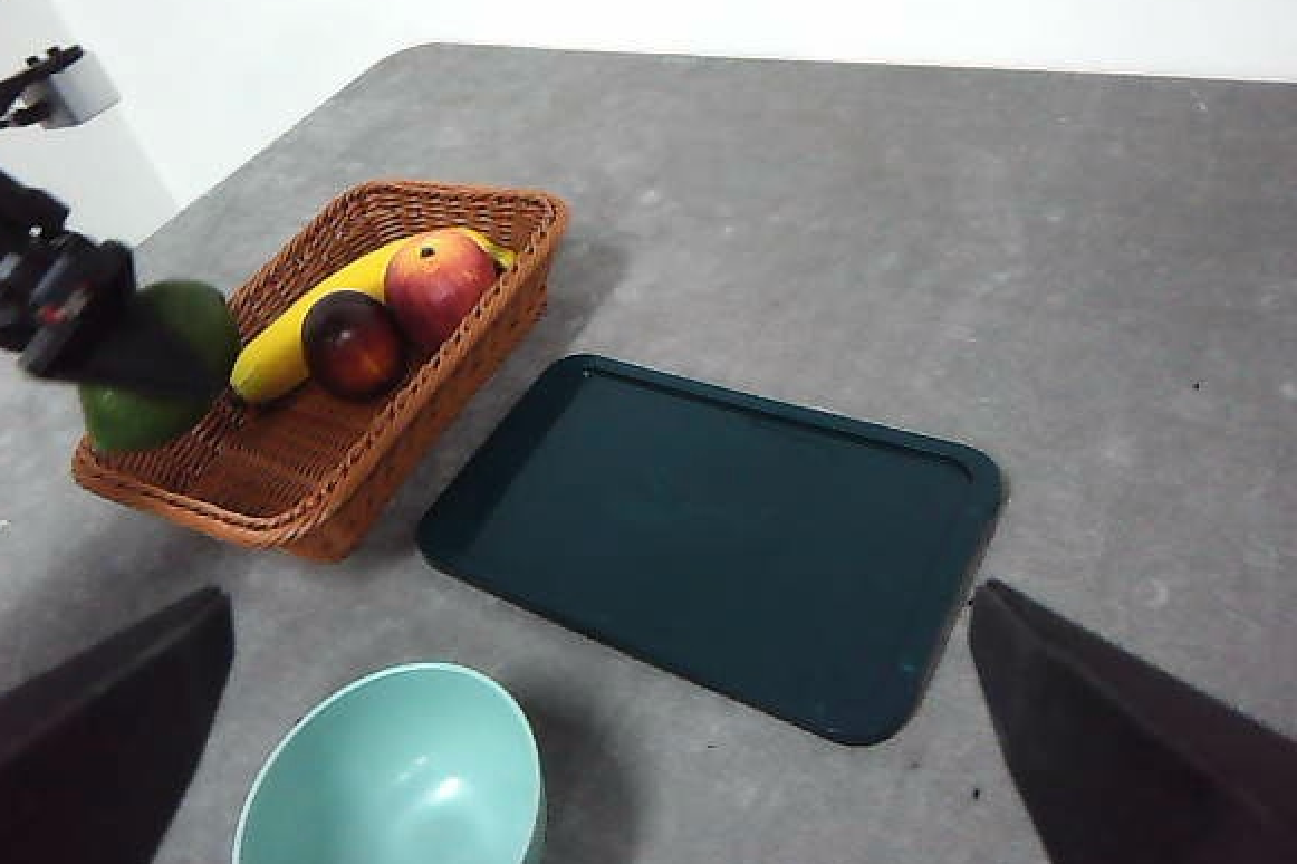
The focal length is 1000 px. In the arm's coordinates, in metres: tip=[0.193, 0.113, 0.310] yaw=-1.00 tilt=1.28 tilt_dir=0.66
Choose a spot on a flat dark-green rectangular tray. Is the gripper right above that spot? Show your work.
Flat dark-green rectangular tray: at (728, 536)
Where the gripper would land: below the image
Error right in the image ≈ -0.015 m
Error up in the image ≈ 0.254 m
Image right, in the arm's axes = (cos(yaw), sin(yaw)) = (cos(-1.00), sin(-1.00)) = (0.540, -0.841)
Image up, in the arm's axes = (-sin(yaw), cos(yaw)) = (0.841, 0.540)
Move = error right × image right + error up × image up = -0.015 × (0.540, -0.841) + 0.254 × (0.841, 0.540) = (0.206, 0.150) m
New position = tip + move = (0.193, 0.113) + (0.206, 0.150) = (0.399, 0.263) m
Distance to move = √(0.206² + 0.150²) = 0.255 m
Lined up (within 0.02 m)? 0.255 ≥ 0.02, so no
